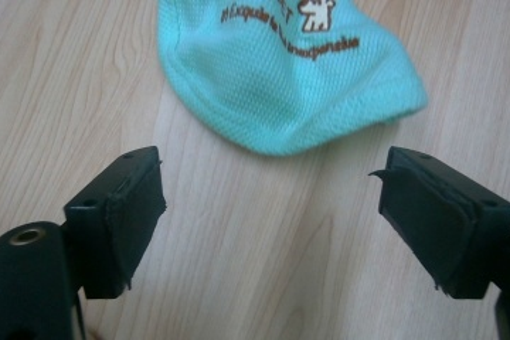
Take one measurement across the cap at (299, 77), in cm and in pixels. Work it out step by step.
Real size ≈ 13.6 cm
Opposite edges: (167, 77), (418, 77)
Apparent size = 418 − 167 = 251 px
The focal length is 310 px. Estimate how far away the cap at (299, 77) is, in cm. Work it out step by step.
Depth = focal length × real size / apparent size = 310 × 13.6 / 251 = 16.8 cm
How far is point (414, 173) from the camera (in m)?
0.086
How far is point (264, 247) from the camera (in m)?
0.160
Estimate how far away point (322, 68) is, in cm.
16.7
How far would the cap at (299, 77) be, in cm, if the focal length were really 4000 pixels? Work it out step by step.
Depth = focal length × real size / apparent size = 4000 × 13.6 / 251 = 216.7 cm
